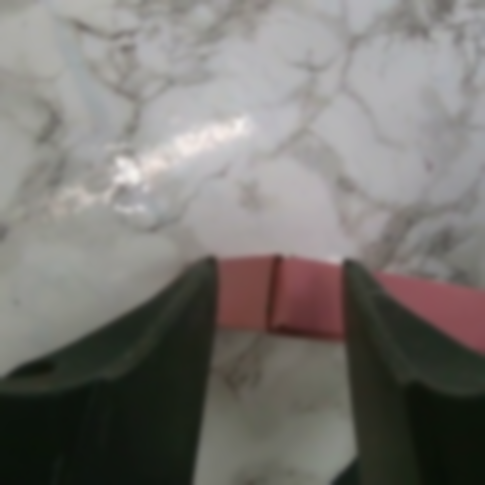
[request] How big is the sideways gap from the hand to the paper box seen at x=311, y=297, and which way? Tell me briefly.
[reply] Something like 0.4 in right.
